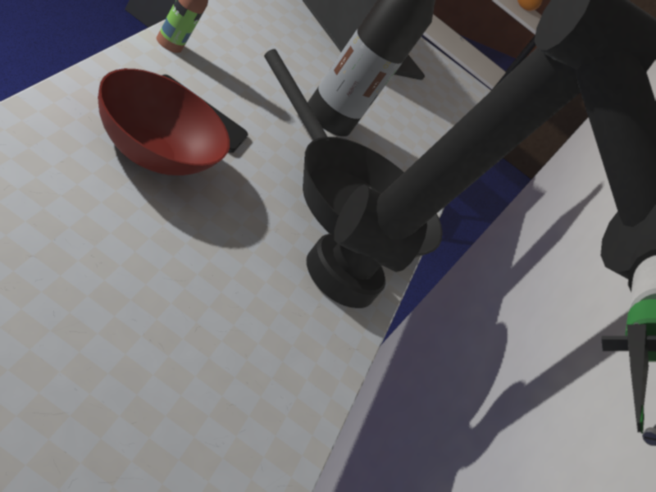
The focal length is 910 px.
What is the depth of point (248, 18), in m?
1.613
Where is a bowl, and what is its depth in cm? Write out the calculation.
Pixel: (160, 123)
Endpoints: (100, 84), (217, 163)
Size in pixels = sqrt((217 - 100)^2 + (163 - 84)^2) = 141 px
Real size: about 17.2 cm
Distance from the camera = focal length * real size / size in pixels = 910 * 17.2 / 141 = 111.0 cm
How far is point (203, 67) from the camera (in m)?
1.398
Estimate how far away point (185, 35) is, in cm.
136.4
